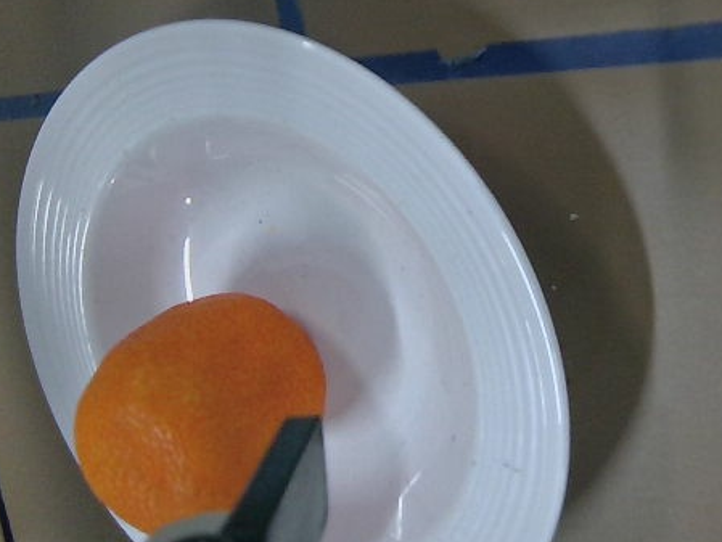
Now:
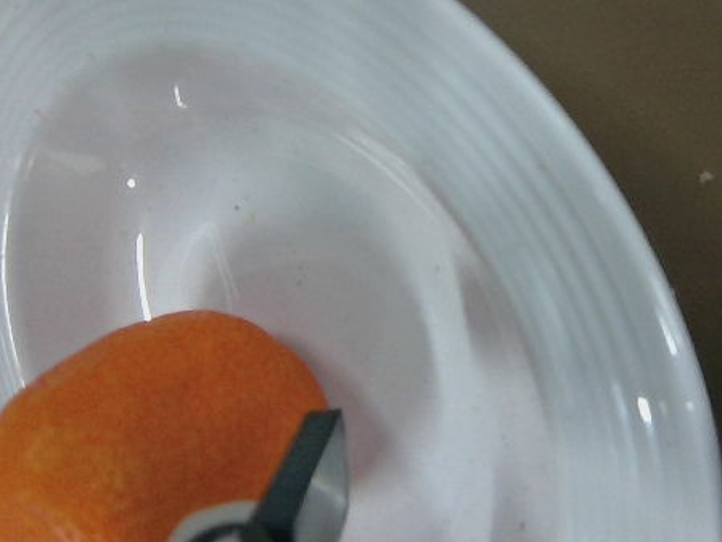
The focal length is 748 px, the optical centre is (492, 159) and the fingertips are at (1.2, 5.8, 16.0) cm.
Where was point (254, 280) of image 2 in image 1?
[271, 273]
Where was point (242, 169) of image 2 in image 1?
[264, 195]
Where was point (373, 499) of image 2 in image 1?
[349, 431]
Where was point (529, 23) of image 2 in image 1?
[469, 115]
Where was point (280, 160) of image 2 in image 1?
[293, 190]
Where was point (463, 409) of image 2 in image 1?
[417, 365]
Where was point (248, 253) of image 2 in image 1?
[267, 254]
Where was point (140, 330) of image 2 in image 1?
[199, 305]
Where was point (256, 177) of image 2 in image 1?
[274, 201]
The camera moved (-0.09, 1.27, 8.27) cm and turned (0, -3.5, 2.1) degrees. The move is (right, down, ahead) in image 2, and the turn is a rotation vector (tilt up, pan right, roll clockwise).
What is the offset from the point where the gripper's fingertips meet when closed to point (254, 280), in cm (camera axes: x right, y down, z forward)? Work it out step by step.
Match in image 1: (271, 273)
Lens distortion: small
With the camera's turn undone = (271, 273) rotated by (0, 3.5, -2.1) degrees = (324, 278)
Parallax in x = 324 - 254 = 70 px
Pixels from centre = 324 - 492 = -168 px
Depth = (focal length × move right - pixels from centre × move ahead) / parallax = (748 × (-0.09) - (-168) × 8.27) / 70 = (-67.32 - (-1389.36)) / 70 = 1322.04 / 70 = 18.9 cm
Right of the camera = (x - centre x) × depth / focal length = (254 - 492) × 18.9 / 748 = -6.0 cm
Down from the camera = (y - centre y) × depth / focal length = (280 - 159) × 18.9 / 748 = 3.1 cm
Offset = (right, down, depth) - fingertips = (-6.0, 3.1, 18.9) - (1.2, 5.8, 16.0) = (-7.2, -2.7, 2.9) cm
Between the fingers? no
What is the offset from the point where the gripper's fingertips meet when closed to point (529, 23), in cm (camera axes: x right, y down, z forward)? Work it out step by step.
Match in image 1: (469, 115)
Lens distortion: small
With the camera's turn undone = (469, 115) rotated by (0, 3.5, -2.1) degrees = (513, 115)
Parallax in y = 115 - 23 = 92 px
Pixels from centre = 115 - 159 = -44 px
Depth = (focal length × move down - pixels from centre × move ahead) / parallax = (748 × 1.27 - (-44) × 8.27) / 92 = (949.96 - (-363.88)) / 92 = 1313.84 / 92 = 14.3 cm
Right of the camera = (x - centre x) × depth / focal length = (529 - 492) × 14.3 / 748 = 0.7 cm
Down from the camera = (y - centre y) × depth / focal length = (23 - 159) × 14.3 / 748 = -2.6 cm
Offset = (right, down, depth) - fingertips = (0.7, -2.6, 14.3) - (1.2, 5.8, 16.0) = (-0.5, -8.4, -1.7) cm
Between the fingers? no
